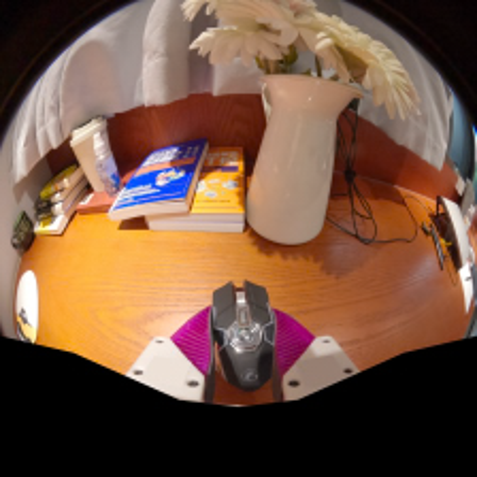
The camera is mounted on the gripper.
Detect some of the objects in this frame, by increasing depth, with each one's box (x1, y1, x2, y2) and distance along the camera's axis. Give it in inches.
1. white pitcher vase: [247, 75, 362, 245], 8.2 in
2. clear plastic bottle: [94, 132, 121, 196], 9.8 in
3. yellow book: [145, 147, 245, 232], 10.3 in
4. blue book: [109, 138, 209, 221], 10.6 in
5. red book: [77, 192, 115, 215], 11.9 in

